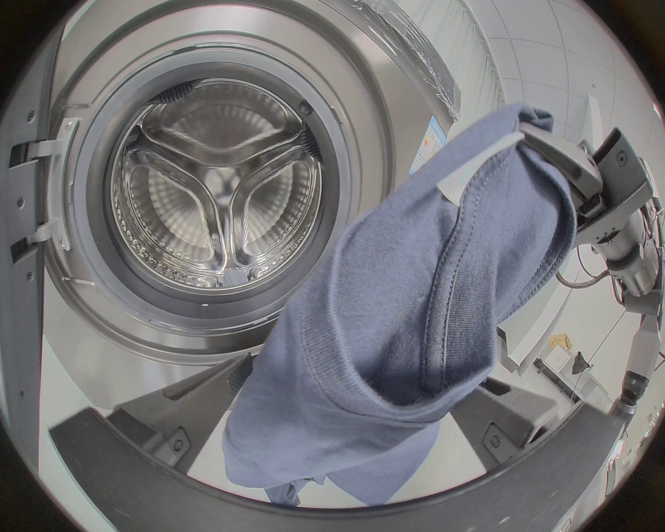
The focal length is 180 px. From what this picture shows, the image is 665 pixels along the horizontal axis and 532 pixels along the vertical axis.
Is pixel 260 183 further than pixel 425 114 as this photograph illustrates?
Yes

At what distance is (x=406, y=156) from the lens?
0.24 m

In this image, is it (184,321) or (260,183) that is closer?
(184,321)

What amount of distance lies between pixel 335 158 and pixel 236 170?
30.6 centimetres

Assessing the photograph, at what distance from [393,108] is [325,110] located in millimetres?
106

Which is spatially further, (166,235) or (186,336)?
(166,235)

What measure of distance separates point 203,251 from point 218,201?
0.15 m

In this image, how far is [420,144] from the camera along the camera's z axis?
0.24 m

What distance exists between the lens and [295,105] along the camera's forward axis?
0.16 meters

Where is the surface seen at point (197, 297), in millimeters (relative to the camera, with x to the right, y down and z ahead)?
(-216, 53, 246)

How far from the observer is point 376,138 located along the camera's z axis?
0.21 metres

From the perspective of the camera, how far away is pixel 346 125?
184mm

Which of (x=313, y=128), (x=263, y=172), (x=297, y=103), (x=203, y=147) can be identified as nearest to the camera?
(x=297, y=103)

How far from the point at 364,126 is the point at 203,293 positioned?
1.129 ft

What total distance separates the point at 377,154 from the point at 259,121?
1.116 ft

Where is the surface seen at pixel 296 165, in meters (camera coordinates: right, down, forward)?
(-0.100, -0.282, 0.464)

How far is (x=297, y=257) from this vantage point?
12.06 inches

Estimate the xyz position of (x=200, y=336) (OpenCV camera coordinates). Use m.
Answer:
(-0.188, 0.102, 0.210)

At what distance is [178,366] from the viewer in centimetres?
20.5

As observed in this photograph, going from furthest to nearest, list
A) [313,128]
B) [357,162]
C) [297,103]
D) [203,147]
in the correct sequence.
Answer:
1. [203,147]
2. [357,162]
3. [313,128]
4. [297,103]

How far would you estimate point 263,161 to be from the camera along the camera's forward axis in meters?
0.40

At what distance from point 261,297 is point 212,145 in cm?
36.5

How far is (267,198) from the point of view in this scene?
1.519 ft
